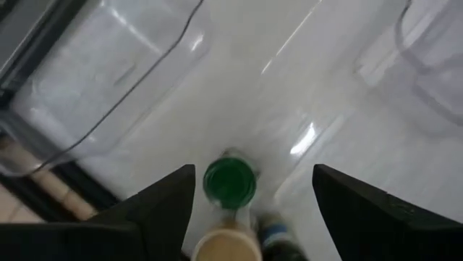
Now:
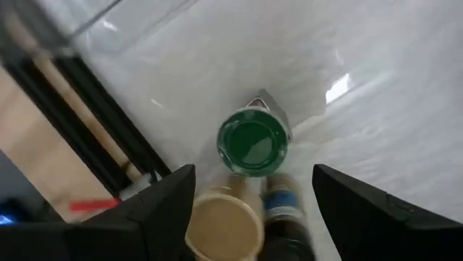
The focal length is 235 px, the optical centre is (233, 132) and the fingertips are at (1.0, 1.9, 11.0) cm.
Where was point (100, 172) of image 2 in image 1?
out of view
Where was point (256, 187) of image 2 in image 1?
[247, 222]
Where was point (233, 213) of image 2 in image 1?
[232, 244]
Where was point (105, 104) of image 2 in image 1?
[103, 196]
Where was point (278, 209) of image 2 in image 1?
[271, 237]
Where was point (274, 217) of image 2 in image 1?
[269, 244]
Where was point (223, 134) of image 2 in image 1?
[206, 182]
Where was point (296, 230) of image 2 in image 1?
[289, 248]
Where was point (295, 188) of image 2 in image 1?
[284, 221]
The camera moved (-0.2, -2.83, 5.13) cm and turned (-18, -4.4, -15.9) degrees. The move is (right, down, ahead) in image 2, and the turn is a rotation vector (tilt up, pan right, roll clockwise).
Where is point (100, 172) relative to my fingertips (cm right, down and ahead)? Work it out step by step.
Same point in image 1: out of view, so can't triangulate
Depth ≈ 28.7 cm
Right of the camera ≈ -16.4 cm
Down from the camera ≈ 4.8 cm
Offset = (right, down, depth) - fingertips = (-16.4, 4.8, 28.7) - (1.0, 1.9, 11.0) = (-17.4, 2.9, 17.7) cm
Would the fingertips close on that exact spot? no
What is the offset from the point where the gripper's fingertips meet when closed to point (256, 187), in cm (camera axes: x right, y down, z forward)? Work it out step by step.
Same point in image 1: (247, 222)
Lens distortion: small
With the camera's turn undone = (247, 222) rotated by (18, 4.4, 15.9) degrees = (250, 148)
Parallax in y = 148 - 187 = -39 px
Pixels from centre = 148 - 132 = 16 px
Depth = (focal length * move down - pixels from centre * move ahead) / parallax = (235 * (-2.83) - 16 * 5.13) / (-39) = (-665.05 - 82.08) / (-39) = -747.13 / (-39) = 19.2 cm
Right of the camera = (x - centre x) * depth / focal length = (256 - 233) * 19.2 / 235 = 1.9 cm
Down from the camera = (y - centre y) * depth / focal length = (187 - 132) * 19.2 / 235 = 4.5 cm
Offset = (right, down, depth) - fingertips = (1.9, 4.5, 19.2) - (1.0, 1.9, 11.0) = (0.9, 2.6, 8.2) cm
Would the fingertips close on that exact spot? no
